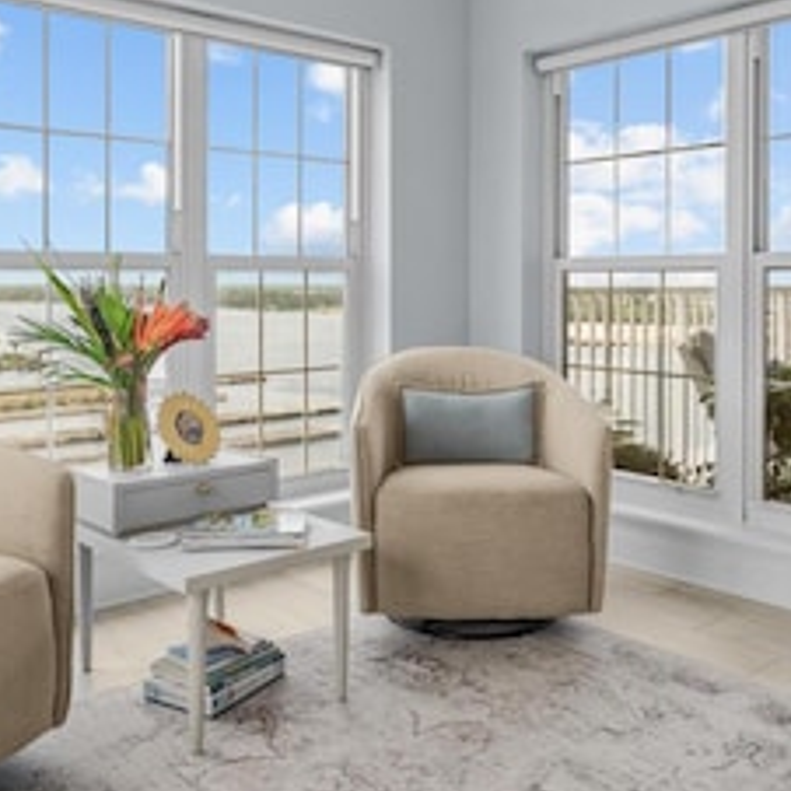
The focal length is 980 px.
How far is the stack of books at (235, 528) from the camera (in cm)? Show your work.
Opposite edges: (178, 541), (307, 537)
True size ~ 32.6 cm
Size in the image = sqrt((307 - 178)**2 + (541 - 537)**2) = 129 px
Distance from the camera = focal length * true size / size in the image = 980 * 32.6 / 129 = 247.7 cm
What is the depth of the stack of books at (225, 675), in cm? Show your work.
Opposite edges: (157, 708), (267, 639)
True size ~ 33.1 cm
Size in the image = sqrt((267 - 157)**2 + (708 - 639)**2) = 130 px
Distance from the camera = focal length * true size / size in the image = 980 * 33.1 / 130 = 249.5 cm
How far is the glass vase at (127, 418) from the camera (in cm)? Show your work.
Opposite edges: (127, 387), (130, 471)
True size ~ 22.6 cm
Size in the image = sqrt((130 - 127)**2 + (471 - 387)**2) = 84 px
Distance from the camera = focal length * true size / size in the image = 980 * 22.6 / 84 = 263.7 cm
